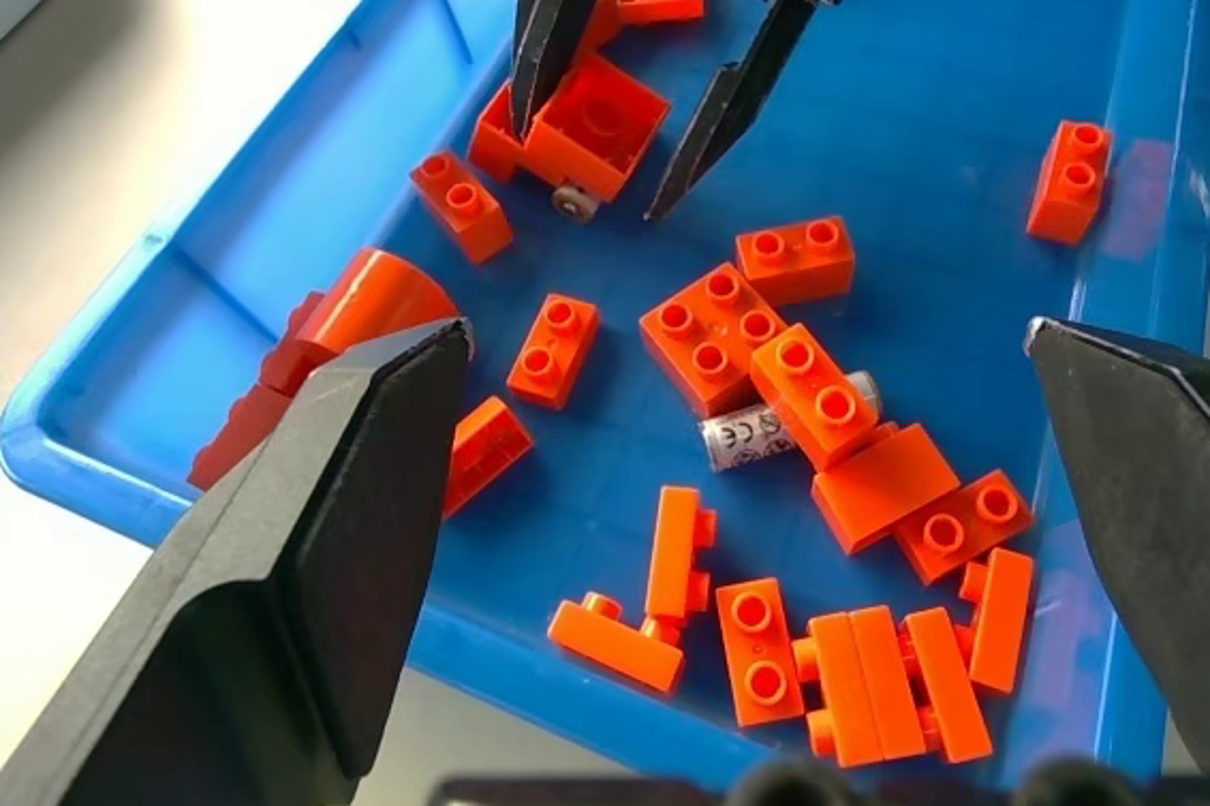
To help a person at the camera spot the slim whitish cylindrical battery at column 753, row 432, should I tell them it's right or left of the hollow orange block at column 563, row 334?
Right.
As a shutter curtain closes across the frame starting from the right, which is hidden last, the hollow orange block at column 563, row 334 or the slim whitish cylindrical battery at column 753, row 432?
The hollow orange block.
